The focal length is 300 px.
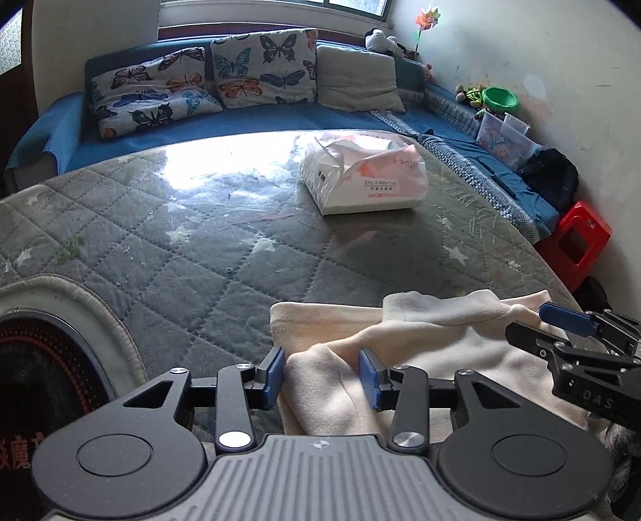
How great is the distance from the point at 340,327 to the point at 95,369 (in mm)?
164

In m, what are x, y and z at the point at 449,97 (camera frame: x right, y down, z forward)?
(0.944, -1.371, 1.760)

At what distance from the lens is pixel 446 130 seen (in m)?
1.652

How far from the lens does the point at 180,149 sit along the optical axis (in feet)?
1.035

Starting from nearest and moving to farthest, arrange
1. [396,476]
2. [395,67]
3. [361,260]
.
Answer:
[396,476] → [361,260] → [395,67]

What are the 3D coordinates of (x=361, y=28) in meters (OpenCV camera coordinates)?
(0.366, -2.332, 1.987)

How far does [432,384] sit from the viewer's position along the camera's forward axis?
0.097 metres

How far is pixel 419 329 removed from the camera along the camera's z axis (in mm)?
175

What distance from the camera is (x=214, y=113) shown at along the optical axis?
1225 millimetres

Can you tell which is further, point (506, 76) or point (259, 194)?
point (506, 76)

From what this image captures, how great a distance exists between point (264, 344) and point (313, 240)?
0.106m

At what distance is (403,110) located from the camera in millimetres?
1708

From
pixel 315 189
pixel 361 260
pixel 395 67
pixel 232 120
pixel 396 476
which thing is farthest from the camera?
pixel 395 67

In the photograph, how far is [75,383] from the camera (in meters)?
0.133

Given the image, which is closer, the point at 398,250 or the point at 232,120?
the point at 398,250

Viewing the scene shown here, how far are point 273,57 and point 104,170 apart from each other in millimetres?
1466

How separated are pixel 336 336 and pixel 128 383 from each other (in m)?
0.134

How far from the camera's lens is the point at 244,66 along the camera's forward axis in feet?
4.046

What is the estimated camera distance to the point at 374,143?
0.265 m

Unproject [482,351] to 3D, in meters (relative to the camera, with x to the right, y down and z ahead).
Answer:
(0.114, 0.050, 0.185)

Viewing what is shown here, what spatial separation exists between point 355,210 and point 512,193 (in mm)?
1406

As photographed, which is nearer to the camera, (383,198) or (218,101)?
(383,198)

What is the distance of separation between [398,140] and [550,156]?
5.649 ft
